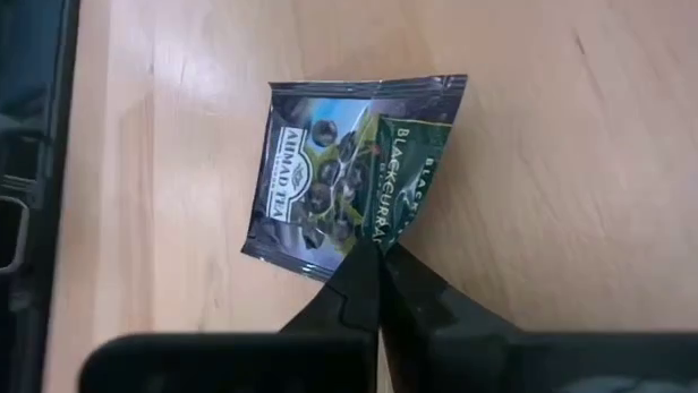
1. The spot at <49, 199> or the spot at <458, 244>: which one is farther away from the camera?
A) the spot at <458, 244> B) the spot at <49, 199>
B
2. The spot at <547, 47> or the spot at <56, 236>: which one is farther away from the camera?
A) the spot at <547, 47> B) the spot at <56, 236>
B
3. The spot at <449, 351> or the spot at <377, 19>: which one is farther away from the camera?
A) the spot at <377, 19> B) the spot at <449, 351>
A
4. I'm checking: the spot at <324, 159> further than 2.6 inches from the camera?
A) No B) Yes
B
